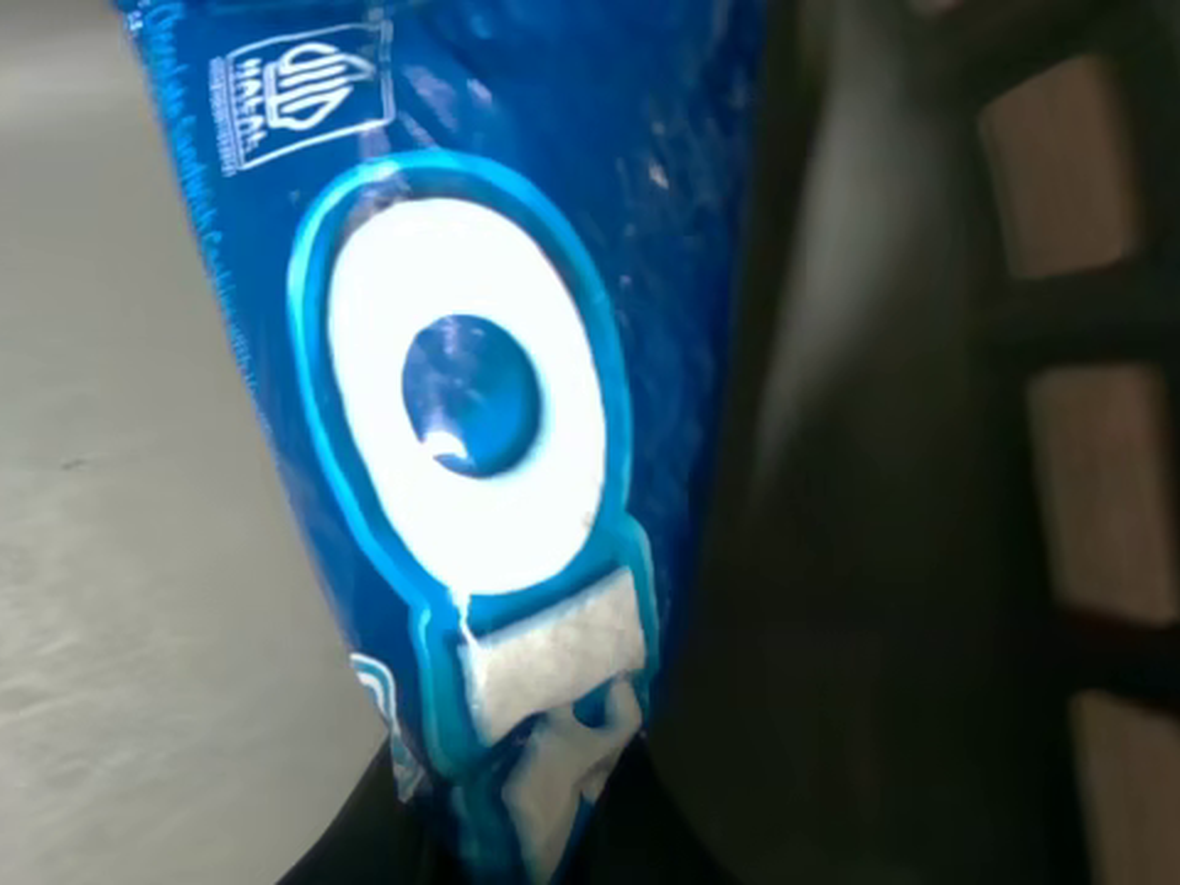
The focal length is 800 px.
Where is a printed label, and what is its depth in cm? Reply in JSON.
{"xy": [303, 84], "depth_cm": 6.5}
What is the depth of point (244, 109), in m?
0.07
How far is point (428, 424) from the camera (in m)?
0.06
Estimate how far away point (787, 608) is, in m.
0.10
